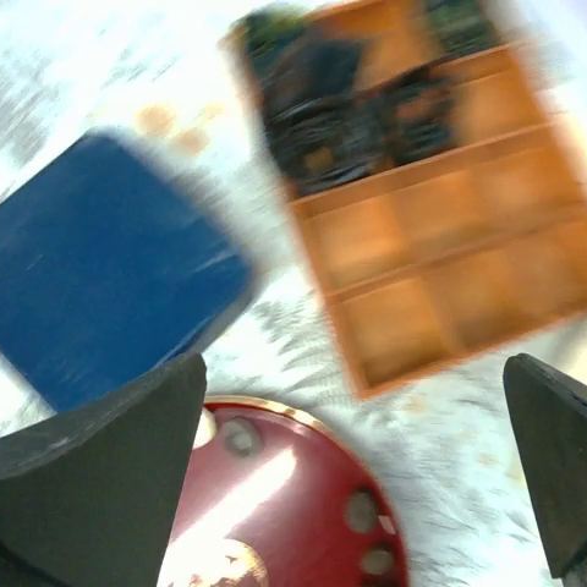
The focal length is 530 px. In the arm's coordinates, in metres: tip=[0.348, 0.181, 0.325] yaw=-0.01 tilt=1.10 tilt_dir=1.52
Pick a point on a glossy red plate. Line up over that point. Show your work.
Glossy red plate: pixel (285, 520)
Going straight down, the gripper lands at: (327, 402)
Offset right in the picture ≈ -0.033 m
Offset up in the picture ≈ -0.095 m
Picture right, in the arm's axes = (cos(yaw), sin(yaw)) = (cos(-0.01), sin(-0.01)) = (1.000, -0.010)
Picture up, in the arm's axes = (-sin(yaw), cos(yaw)) = (0.010, 1.000)
Move = offset right × picture right + offset up × picture up = -0.033 × (1.000, -0.010) + (-0.095) × (0.010, 1.000) = (-0.034, -0.095) m
New position = tip + move = (0.348, 0.181) + (-0.034, -0.095) = (0.314, 0.086) m
Distance to move = √((-0.034)² + (-0.095)²) = 0.101 m
Lined up before moving (within 0.02 m)? 0.101 ≥ 0.02, so no
